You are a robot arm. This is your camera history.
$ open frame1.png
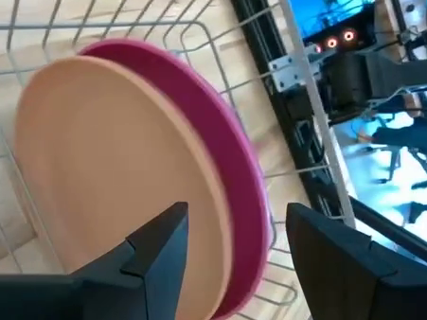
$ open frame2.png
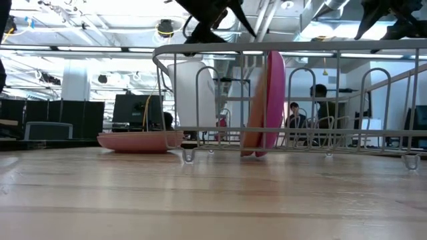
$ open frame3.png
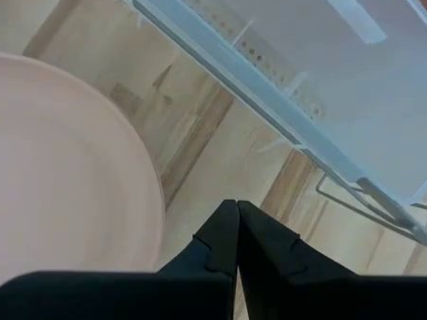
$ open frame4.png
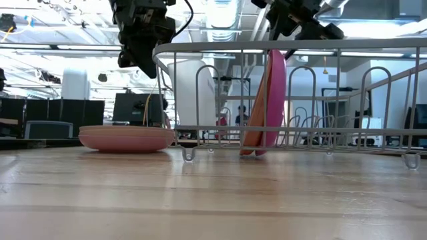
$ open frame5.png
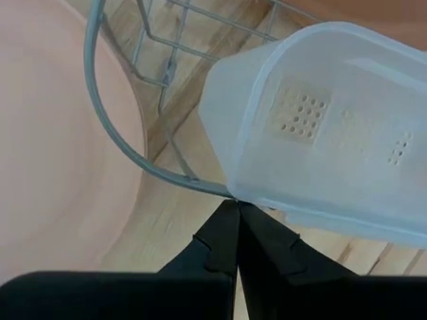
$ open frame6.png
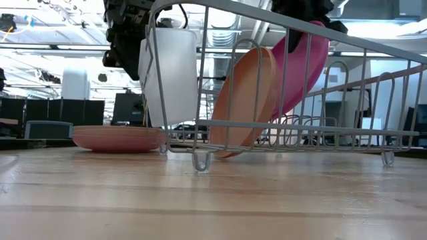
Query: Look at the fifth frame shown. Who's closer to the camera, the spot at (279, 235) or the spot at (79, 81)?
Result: the spot at (279, 235)
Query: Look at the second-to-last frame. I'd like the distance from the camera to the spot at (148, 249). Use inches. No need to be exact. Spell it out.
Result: ten inches
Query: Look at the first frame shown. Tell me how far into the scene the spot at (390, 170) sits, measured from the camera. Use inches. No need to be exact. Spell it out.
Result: one hundred nineteen inches
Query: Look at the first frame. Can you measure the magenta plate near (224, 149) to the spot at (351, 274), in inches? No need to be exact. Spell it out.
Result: four inches
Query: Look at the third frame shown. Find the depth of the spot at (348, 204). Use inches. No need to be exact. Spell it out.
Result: twelve inches
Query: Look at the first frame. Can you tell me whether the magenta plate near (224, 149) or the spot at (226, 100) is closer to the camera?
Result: the magenta plate near (224, 149)
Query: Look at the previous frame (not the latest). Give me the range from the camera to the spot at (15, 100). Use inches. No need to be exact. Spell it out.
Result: eight inches
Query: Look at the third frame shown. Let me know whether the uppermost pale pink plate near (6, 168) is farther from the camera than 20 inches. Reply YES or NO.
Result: NO
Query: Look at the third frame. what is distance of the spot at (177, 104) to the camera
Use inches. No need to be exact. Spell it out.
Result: ten inches
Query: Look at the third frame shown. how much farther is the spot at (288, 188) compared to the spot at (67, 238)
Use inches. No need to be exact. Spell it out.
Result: two inches
